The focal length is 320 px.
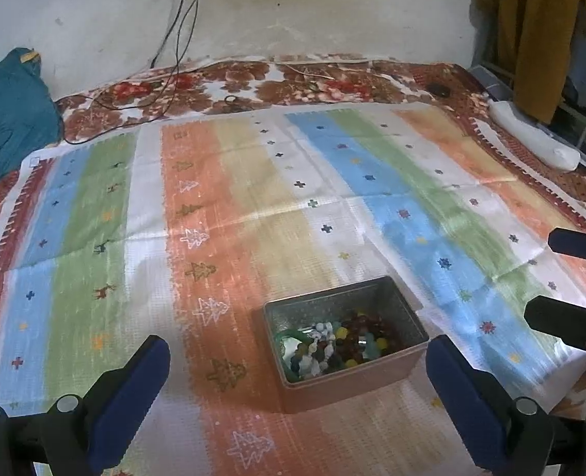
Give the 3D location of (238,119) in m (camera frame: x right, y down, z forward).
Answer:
(-0.138, -0.303, 0.760)

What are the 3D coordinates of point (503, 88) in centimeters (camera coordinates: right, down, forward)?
(87.2, -64.0, 100.5)

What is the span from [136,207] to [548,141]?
1180 millimetres

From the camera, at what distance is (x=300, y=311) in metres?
0.315

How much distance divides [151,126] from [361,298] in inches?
26.43

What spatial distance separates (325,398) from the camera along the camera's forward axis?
26.6cm

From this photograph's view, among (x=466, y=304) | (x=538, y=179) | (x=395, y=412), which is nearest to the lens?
(x=395, y=412)

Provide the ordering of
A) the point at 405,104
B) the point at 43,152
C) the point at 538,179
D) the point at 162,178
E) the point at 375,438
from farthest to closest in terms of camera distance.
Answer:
the point at 405,104 → the point at 538,179 → the point at 43,152 → the point at 162,178 → the point at 375,438

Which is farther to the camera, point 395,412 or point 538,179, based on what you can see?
point 538,179

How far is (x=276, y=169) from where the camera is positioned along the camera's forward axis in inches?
23.14

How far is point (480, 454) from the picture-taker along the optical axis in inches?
2.34

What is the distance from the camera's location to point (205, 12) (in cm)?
82.4

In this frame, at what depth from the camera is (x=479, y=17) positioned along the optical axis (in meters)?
0.998

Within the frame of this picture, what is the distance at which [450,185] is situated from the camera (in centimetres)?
60.6

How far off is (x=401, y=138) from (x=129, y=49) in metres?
0.910

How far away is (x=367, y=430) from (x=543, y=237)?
0.536 meters

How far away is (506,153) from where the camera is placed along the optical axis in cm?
79.0

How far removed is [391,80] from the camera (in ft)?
3.308

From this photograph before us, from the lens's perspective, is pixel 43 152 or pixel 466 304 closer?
pixel 466 304

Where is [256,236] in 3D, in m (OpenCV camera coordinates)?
(-0.053, -0.003, 0.457)

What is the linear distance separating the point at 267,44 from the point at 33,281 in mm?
1009

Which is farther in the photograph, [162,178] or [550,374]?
[162,178]

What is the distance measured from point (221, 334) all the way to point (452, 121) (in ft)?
3.081
